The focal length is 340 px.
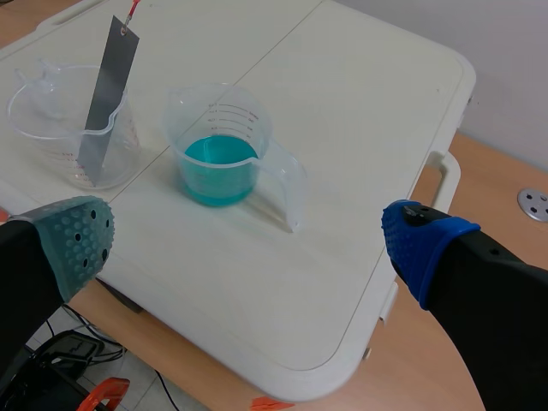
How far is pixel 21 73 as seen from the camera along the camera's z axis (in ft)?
1.31

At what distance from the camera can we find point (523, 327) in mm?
64

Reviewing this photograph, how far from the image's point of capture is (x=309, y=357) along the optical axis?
27.9cm

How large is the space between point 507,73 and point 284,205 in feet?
1.77

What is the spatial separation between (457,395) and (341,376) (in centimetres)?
28.6

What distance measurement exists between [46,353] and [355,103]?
1.686ft

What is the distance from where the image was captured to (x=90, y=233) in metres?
0.10

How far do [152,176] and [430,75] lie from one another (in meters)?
0.41

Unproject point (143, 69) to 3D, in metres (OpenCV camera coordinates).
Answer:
(-0.175, -0.172, 0.429)

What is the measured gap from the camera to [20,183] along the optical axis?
1.086 feet

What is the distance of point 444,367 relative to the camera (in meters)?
0.47

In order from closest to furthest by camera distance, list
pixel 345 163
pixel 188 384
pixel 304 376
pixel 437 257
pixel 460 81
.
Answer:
pixel 437 257, pixel 304 376, pixel 345 163, pixel 188 384, pixel 460 81

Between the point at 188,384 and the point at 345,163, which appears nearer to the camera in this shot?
the point at 345,163

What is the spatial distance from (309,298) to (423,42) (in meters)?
0.46

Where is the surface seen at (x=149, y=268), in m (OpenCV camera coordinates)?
(-0.117, 0.059, 0.302)

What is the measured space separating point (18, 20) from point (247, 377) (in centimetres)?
96.4

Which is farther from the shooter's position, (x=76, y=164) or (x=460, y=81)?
(x=460, y=81)

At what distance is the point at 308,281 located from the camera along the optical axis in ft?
1.03

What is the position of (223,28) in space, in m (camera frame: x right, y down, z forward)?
(-0.082, -0.257, 0.489)

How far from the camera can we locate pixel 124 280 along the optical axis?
0.966ft

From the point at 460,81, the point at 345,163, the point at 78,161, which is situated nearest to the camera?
the point at 78,161

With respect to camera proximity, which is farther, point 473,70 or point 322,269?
point 473,70

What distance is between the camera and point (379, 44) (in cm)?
50.9
